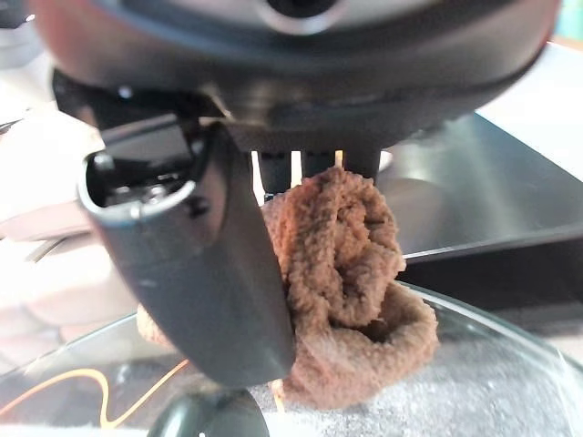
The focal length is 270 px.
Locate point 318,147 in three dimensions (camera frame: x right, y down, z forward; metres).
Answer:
(0.008, -0.024, 0.082)

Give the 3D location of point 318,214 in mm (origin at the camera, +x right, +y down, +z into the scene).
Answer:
(8, -4, 83)

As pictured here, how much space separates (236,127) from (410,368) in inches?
3.39

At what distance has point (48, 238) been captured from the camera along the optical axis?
545 mm

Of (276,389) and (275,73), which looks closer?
(275,73)

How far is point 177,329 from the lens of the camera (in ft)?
0.208

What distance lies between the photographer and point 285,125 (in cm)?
6.0

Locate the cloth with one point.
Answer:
(351,283)

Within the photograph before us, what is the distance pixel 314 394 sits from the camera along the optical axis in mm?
88

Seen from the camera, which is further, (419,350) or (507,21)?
(419,350)

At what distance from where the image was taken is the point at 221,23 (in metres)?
0.041

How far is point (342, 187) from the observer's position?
88 millimetres

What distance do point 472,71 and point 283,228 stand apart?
5.8cm

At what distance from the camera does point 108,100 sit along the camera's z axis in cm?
5.0

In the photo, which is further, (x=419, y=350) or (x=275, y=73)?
(x=419, y=350)

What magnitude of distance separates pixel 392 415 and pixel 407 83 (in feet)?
0.472

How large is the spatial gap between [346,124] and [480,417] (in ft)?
0.457

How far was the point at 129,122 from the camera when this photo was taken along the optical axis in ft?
0.166
